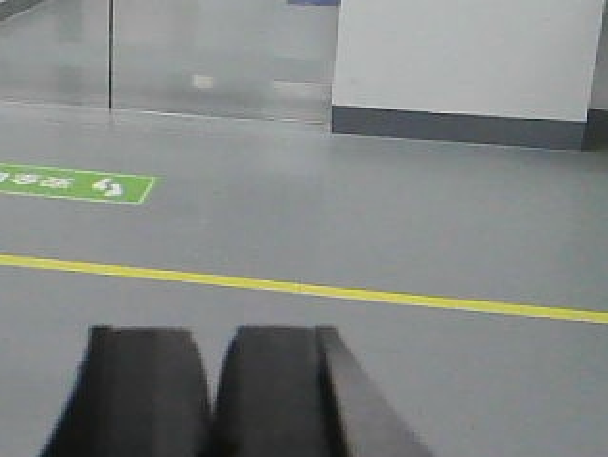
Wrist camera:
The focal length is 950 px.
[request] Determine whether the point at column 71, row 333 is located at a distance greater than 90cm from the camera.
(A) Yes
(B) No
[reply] (A) Yes
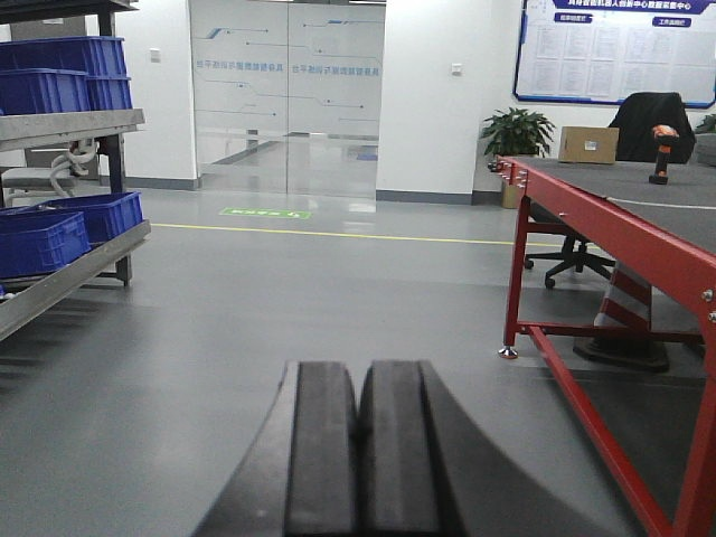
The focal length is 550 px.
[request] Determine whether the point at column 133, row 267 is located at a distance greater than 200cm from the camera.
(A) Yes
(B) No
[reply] (A) Yes
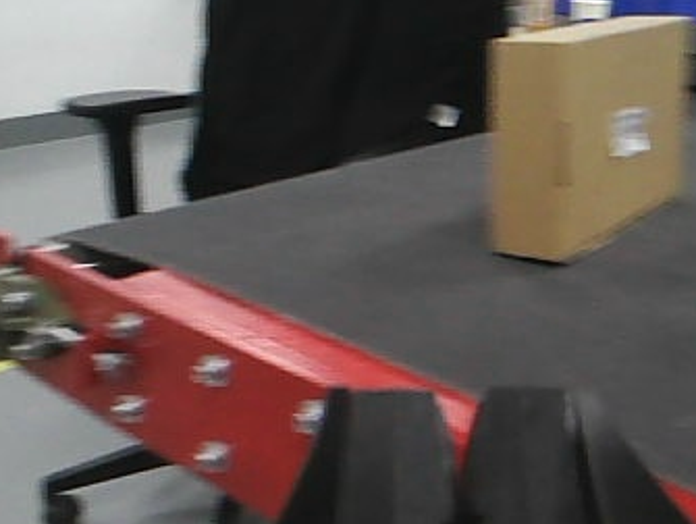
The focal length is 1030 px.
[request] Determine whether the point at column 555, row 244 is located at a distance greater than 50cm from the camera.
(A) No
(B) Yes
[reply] (B) Yes
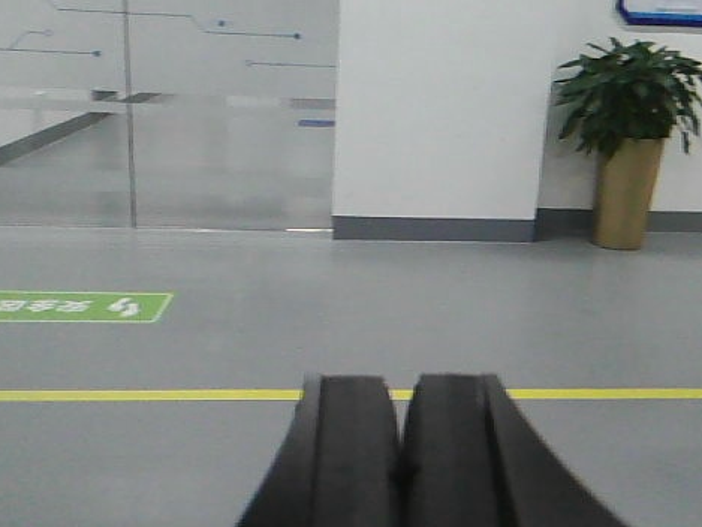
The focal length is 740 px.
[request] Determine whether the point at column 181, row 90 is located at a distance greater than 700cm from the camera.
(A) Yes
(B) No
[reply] (B) No
